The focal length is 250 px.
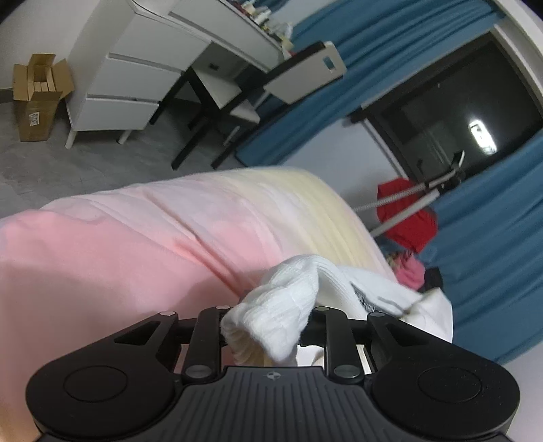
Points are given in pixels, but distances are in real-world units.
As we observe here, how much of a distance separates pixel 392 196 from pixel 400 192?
2.00 inches

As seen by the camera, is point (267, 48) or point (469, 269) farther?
point (469, 269)

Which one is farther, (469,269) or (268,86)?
(469,269)

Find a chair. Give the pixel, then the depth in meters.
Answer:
(272, 85), 1.077 meters

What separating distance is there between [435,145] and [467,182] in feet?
1.328

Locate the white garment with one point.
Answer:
(282, 306)

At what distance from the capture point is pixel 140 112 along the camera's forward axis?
940 millimetres

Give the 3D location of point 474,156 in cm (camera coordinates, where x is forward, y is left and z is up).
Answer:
(142.2, -156.5, 63.5)

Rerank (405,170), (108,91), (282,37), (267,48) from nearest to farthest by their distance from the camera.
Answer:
1. (108,91)
2. (267,48)
3. (282,37)
4. (405,170)

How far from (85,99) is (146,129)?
0.599 metres

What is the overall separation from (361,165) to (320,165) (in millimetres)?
330

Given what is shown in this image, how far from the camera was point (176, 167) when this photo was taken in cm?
126.2

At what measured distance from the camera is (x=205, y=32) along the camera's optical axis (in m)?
0.753

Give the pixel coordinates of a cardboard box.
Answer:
(37, 95)

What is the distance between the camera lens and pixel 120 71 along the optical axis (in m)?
0.659

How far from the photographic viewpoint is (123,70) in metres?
0.665

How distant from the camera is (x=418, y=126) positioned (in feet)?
5.289

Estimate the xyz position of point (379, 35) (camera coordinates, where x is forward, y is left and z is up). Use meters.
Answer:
(1.404, -0.855, 1.620)

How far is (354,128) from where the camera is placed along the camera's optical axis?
1.762 metres

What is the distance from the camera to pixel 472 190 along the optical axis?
1341mm
